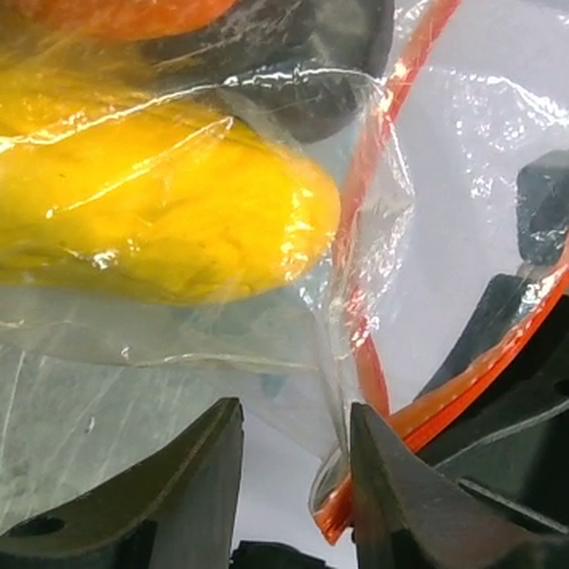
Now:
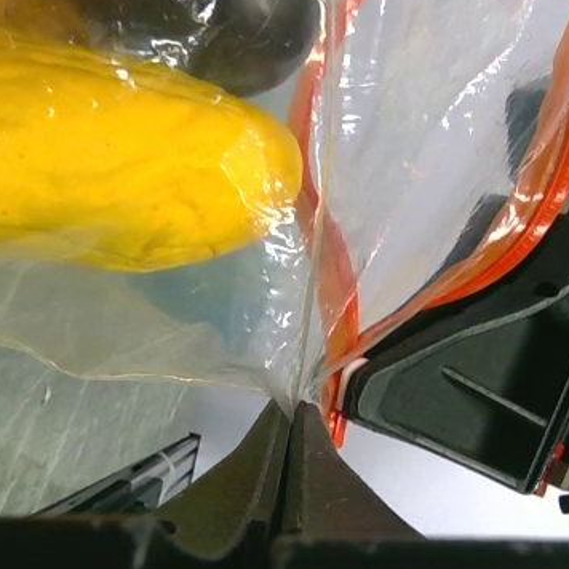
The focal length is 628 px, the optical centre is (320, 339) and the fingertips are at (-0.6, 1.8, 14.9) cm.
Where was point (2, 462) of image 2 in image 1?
[46, 491]
